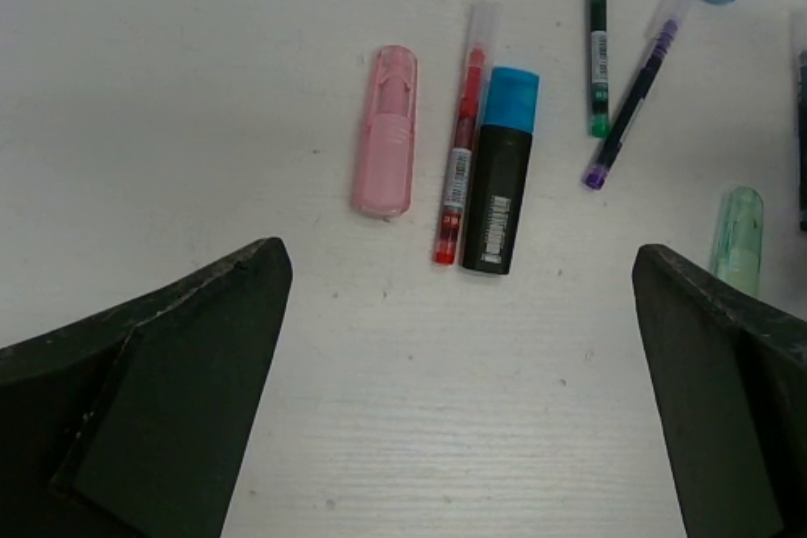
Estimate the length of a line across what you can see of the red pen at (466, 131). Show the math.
Actual size ≈ 14.2 cm
Endpoints: (446, 263), (487, 3)
Size in the image = sqrt((487 - 446)^2 + (263 - 3)^2) = 263 px
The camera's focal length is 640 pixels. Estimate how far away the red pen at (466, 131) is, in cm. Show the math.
Depth = focal length * actual size / size in the image = 640 * 14.2 / 263 = 34.6 cm
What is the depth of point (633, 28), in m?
0.367
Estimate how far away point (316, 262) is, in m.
0.299
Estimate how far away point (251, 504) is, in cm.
27.5
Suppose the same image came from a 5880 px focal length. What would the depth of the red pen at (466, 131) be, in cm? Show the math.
Depth = focal length * actual size / size in the image = 5880 * 14.2 / 263 = 317.5 cm
